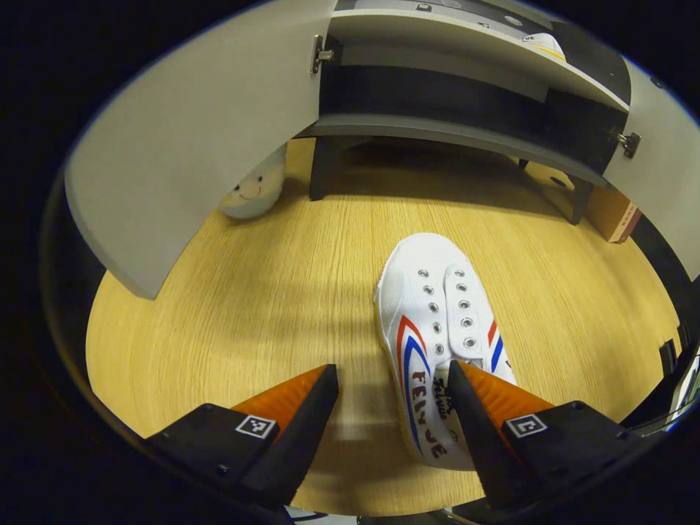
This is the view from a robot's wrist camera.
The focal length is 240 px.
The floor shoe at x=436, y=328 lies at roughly 14 cm from the camera.
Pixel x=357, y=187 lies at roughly 32 cm from the camera.
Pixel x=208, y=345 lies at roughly 18 cm from the camera.
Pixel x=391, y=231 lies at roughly 26 cm from the camera.
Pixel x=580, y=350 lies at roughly 14 cm from the camera.
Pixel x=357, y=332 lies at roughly 18 cm from the camera.
